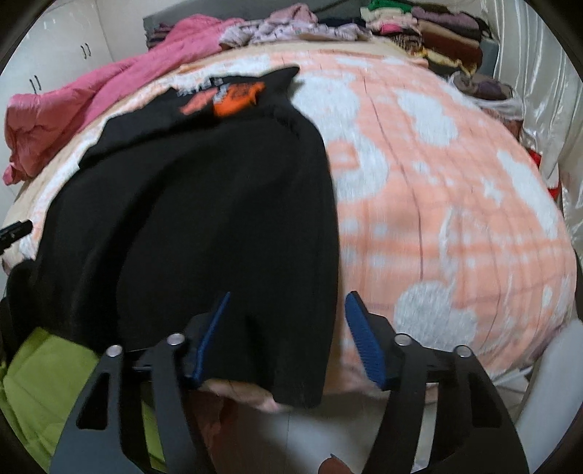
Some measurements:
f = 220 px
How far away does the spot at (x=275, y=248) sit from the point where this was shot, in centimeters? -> Estimated at 14.1 cm.
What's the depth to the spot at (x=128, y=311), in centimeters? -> Around 12.6 cm.
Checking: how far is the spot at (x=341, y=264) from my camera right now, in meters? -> It's roughly 0.138 m from the lens.
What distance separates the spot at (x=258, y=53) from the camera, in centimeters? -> Roughly 57.2 cm from the viewpoint.
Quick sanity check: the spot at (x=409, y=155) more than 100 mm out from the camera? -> Yes
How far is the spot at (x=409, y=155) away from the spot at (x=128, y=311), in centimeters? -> Estimated: 27.1 cm.
